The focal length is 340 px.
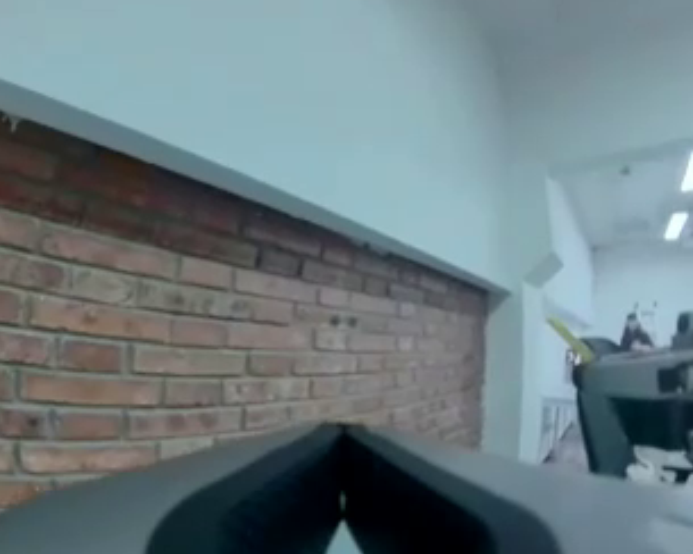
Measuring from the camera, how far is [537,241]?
1.602 m

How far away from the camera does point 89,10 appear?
34.7 cm

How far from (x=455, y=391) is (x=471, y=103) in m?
1.295

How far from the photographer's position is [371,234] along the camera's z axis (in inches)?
33.61

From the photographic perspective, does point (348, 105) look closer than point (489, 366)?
Yes

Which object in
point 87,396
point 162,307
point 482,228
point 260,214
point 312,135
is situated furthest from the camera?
point 482,228

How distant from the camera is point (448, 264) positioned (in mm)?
1123

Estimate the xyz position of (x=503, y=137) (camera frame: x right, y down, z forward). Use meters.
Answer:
(0.899, -0.792, 1.789)

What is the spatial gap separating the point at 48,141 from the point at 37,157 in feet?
0.106

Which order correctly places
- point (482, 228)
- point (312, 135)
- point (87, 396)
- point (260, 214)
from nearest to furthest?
point (87, 396) → point (312, 135) → point (260, 214) → point (482, 228)

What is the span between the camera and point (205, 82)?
1.631 ft

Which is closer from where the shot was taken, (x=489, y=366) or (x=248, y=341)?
(x=248, y=341)

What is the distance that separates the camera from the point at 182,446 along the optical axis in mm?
564

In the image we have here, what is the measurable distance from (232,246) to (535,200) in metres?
1.587

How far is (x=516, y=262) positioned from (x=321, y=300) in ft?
4.009

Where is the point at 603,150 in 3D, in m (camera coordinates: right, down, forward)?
(1.320, -0.635, 1.474)

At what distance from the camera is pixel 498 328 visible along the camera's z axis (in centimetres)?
165.6

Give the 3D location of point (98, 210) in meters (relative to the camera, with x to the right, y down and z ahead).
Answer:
(-0.407, -0.108, 0.487)

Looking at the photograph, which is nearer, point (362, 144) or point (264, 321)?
point (264, 321)

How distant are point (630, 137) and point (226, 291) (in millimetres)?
1963

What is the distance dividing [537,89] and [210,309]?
2.137 meters

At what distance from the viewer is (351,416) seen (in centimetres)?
90.4

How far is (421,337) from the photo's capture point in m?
1.203
